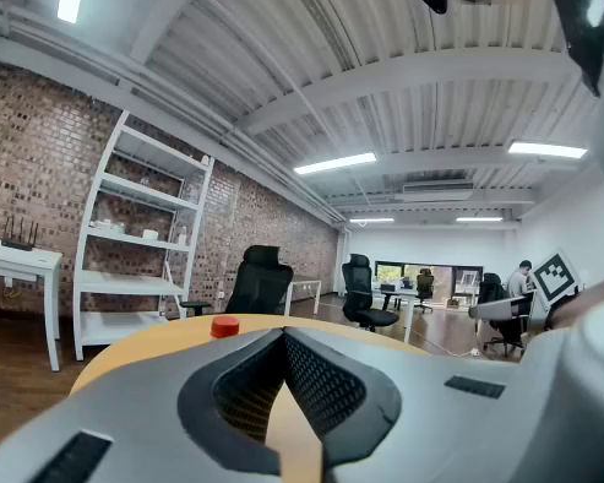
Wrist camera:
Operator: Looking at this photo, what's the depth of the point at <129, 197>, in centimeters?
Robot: I'd estimate 146.6 cm.
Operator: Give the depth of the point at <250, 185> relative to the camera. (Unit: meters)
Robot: Maybe 3.057 m.
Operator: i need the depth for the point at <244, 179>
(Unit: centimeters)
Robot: 293.3 cm, roughly.
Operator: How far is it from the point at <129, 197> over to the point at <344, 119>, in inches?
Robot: approx 109.7 in
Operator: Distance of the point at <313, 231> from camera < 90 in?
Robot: no
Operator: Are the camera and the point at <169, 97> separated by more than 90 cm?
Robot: yes
